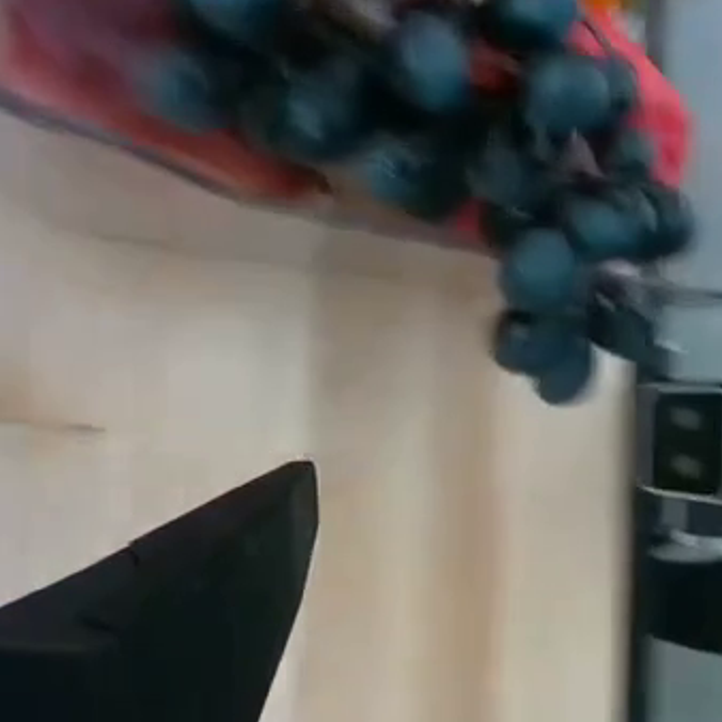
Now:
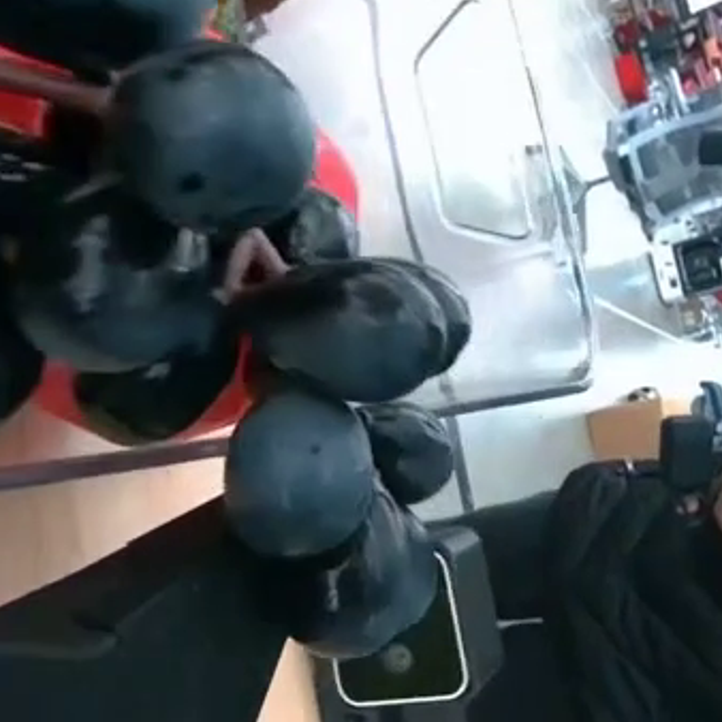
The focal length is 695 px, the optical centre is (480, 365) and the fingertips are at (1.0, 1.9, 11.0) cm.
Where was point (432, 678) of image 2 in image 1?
[700, 481]
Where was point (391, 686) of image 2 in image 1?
[672, 480]
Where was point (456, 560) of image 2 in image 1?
out of view
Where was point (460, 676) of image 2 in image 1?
[720, 484]
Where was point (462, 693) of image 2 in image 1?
out of view
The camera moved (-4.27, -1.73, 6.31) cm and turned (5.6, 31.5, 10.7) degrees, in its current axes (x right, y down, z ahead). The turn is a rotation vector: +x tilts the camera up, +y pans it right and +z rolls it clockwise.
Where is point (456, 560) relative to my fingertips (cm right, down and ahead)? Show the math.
Same point in image 1: out of view, so can't triangulate
Depth ≈ 19.6 cm
Right of the camera = (x - centre x) · depth / focal length = (456 - 480) · 19.6 / 695 = -0.7 cm
Down from the camera = (y - centre y) · depth / focal length = (560 - 365) · 19.6 / 695 = 5.5 cm
Offset = (right, down, depth) - fingertips = (-0.7, 5.5, 19.6) - (1.0, 1.9, 11.0) = (-1.7, 3.6, 8.6) cm
Would closing now pinch that exact spot? no
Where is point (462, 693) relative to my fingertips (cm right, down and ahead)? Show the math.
Same point in image 1: out of view, so can't triangulate
Depth ≈ 18.7 cm
Right of the camera = (x - centre x) · depth / focal length = (462 - 480) · 18.7 / 695 = -0.5 cm
Down from the camera = (y - centre y) · depth / focal length = (693 - 365) · 18.7 / 695 = 8.8 cm
Offset = (right, down, depth) - fingertips = (-0.5, 8.8, 18.7) - (1.0, 1.9, 11.0) = (-1.5, 6.9, 7.7) cm
Would closing now pinch that exact spot? no
